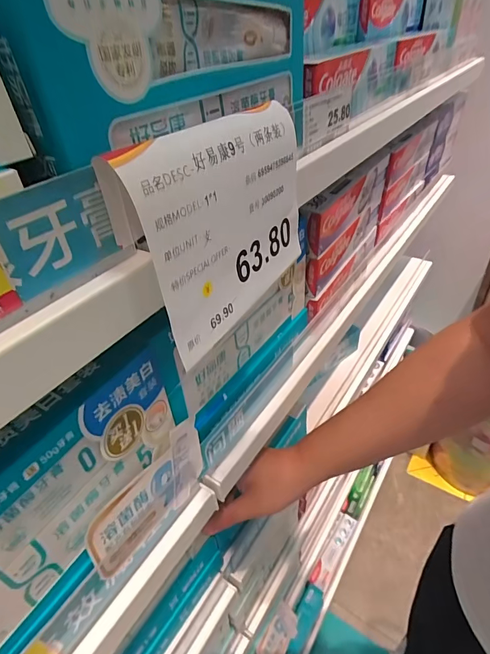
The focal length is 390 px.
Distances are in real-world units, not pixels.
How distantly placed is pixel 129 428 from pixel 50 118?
179 mm

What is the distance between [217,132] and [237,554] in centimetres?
48.2

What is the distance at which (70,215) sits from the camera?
0.16 metres

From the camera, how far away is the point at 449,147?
2.788 ft

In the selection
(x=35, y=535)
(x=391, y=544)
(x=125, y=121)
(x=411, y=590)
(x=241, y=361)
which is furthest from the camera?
(x=391, y=544)

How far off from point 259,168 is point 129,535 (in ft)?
0.85

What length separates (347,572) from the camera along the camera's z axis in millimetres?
1213

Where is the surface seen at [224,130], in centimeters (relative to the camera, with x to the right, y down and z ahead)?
(-1.1, -10.5, 20.6)

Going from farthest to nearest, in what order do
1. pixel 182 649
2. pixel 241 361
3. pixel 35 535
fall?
pixel 182 649 → pixel 241 361 → pixel 35 535

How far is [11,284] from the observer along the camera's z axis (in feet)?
0.49

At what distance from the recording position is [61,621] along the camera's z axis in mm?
238

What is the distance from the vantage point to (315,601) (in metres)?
0.94

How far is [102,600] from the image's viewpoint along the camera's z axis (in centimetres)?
26.5

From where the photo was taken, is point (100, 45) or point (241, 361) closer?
point (100, 45)

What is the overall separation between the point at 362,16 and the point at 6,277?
0.53 metres

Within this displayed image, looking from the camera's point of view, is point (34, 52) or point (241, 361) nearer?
point (34, 52)

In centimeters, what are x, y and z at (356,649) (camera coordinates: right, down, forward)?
(31.4, 91.2, 108.9)

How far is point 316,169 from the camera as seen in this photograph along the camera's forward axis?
30.5 cm

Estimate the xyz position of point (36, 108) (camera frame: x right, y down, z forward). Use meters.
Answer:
(-0.085, -0.089, 0.157)

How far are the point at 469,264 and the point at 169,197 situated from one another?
113.2cm

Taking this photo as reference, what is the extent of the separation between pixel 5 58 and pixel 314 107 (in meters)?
0.22

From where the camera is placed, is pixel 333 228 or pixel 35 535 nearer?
pixel 35 535

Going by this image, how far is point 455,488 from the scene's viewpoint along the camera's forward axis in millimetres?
1345
